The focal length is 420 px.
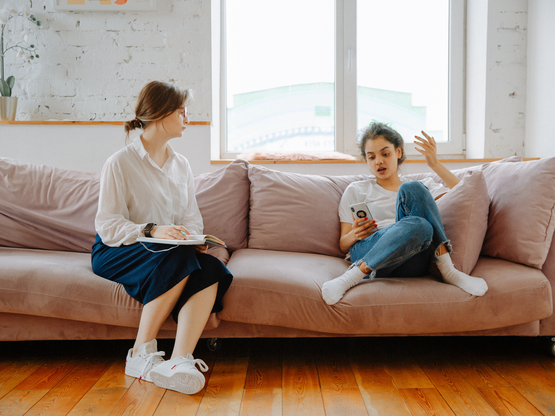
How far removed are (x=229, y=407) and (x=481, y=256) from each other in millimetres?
1162

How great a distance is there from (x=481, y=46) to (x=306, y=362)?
8.09 feet

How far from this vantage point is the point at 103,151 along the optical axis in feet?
8.79

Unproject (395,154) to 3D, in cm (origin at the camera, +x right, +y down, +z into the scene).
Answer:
(54, -24, 192)

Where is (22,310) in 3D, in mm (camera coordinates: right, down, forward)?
(-911, 365, 1523)

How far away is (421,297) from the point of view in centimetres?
147

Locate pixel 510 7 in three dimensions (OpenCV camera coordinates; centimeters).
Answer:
(154, -132, 280)

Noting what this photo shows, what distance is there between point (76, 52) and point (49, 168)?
1.07 meters

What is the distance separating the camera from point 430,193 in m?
1.60

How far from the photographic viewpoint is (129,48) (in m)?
2.80

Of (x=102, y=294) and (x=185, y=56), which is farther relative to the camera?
(x=185, y=56)

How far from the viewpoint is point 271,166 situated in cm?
273

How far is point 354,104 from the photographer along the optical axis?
10.1 ft

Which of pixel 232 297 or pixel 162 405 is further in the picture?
pixel 232 297

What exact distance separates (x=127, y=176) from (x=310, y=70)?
1943 mm

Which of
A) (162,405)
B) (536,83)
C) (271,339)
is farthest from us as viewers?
(536,83)

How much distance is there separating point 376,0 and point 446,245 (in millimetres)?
2236

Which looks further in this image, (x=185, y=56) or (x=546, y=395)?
(x=185, y=56)

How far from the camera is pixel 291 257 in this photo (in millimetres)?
1787

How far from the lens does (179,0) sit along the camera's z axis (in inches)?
109

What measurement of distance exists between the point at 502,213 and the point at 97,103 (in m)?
2.48

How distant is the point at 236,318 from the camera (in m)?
1.50

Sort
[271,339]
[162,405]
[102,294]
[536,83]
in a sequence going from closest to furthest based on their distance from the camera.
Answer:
1. [162,405]
2. [102,294]
3. [271,339]
4. [536,83]
